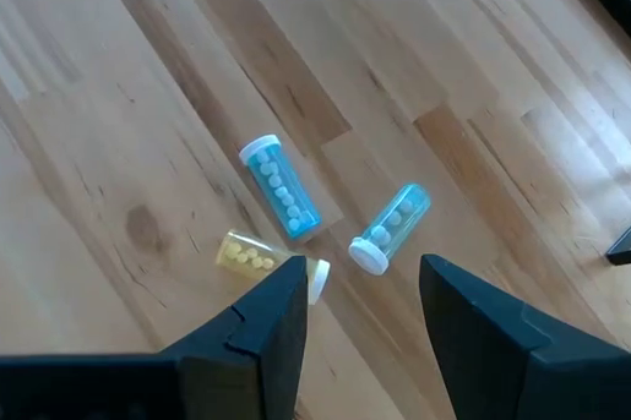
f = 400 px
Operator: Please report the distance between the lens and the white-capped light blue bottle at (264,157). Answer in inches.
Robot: About 9.6 inches.
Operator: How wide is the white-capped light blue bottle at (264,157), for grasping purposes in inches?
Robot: Best guess: 0.9 inches.
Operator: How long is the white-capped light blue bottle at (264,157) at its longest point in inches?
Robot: Probably 2.6 inches.
